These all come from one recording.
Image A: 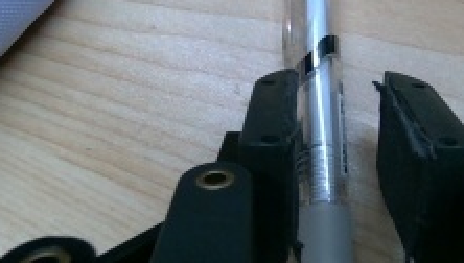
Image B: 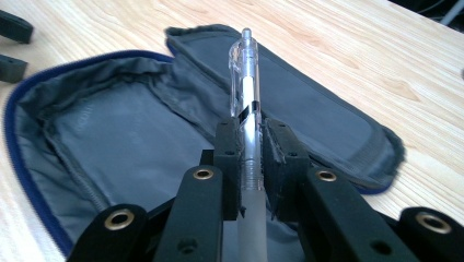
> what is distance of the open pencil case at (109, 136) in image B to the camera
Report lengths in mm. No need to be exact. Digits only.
183
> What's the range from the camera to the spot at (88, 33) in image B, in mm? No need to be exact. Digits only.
266
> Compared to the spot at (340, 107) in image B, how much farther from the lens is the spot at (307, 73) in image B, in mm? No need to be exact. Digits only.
52
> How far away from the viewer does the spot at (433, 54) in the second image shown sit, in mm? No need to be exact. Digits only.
288
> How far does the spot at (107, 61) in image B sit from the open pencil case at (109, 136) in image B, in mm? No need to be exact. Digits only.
60
